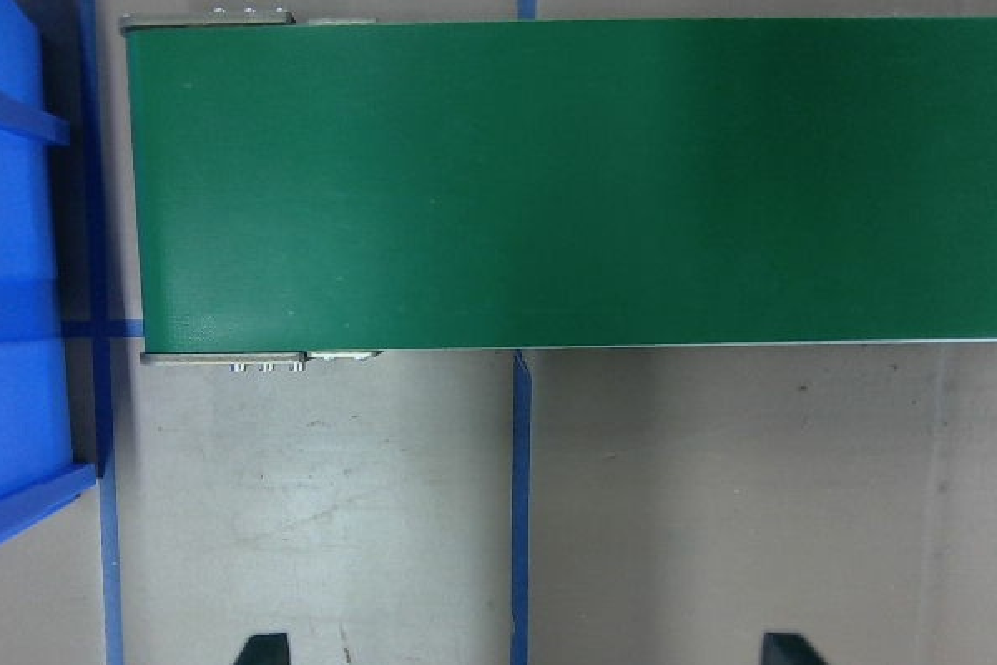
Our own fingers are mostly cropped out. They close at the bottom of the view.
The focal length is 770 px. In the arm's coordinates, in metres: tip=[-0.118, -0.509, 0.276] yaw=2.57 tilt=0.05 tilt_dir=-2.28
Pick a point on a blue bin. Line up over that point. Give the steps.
Blue bin: at (9, 472)
Spot straight below the gripper: (495, 442)
Offset right in the picture ~ -0.240 m
Offset up in the picture ~ 0.000 m
Picture right, in the arm's axes = (cos(yaw), sin(yaw)) = (cos(2.57), sin(2.57)) = (-0.841, 0.541)
Picture up, in the arm's axes = (-sin(yaw), cos(yaw)) = (-0.541, -0.841)
Move = offset right * picture right + offset up * picture up = -0.240 * (-0.841, 0.541) + 0.000 * (-0.541, -0.841) = (0.202, -0.130) m
New position = tip + move = (-0.118, -0.509) + (0.202, -0.130) = (0.084, -0.639) m
Distance to move = sqrt(0.202**2 + (-0.130)**2) = 0.240 m
Lined up already (within 0.02 m)? 0.240 >= 0.02, so no
